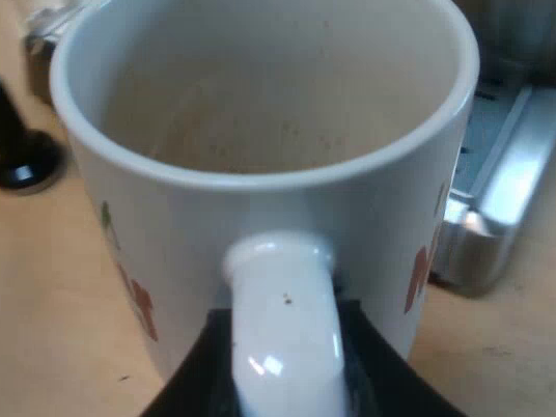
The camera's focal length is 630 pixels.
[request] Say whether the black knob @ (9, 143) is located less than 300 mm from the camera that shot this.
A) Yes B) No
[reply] B)
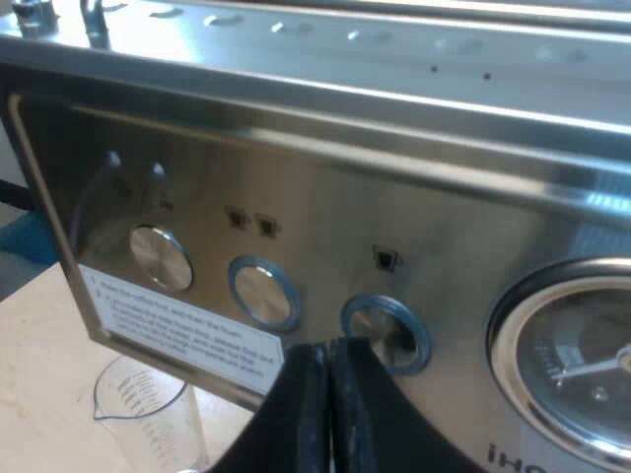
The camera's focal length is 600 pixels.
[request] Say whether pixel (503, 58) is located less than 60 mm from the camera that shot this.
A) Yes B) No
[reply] B)
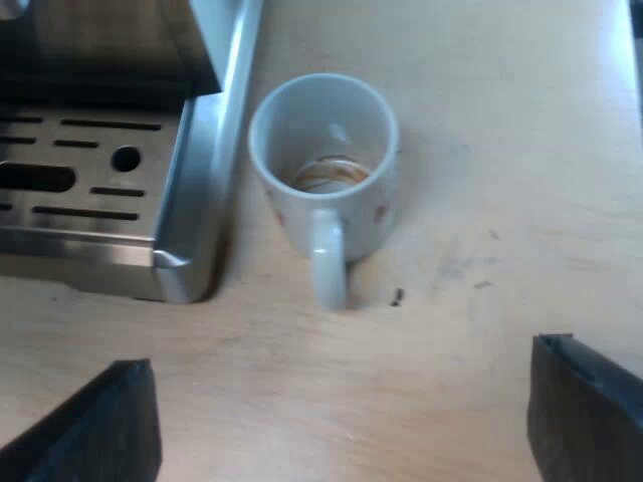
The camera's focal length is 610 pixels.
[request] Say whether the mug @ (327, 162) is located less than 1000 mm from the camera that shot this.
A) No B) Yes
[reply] B)
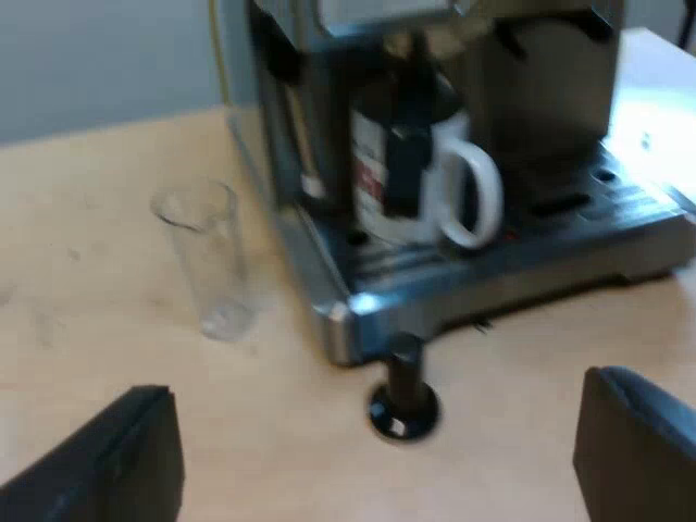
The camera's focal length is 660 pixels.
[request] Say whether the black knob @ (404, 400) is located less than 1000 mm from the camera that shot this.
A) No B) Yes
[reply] B)
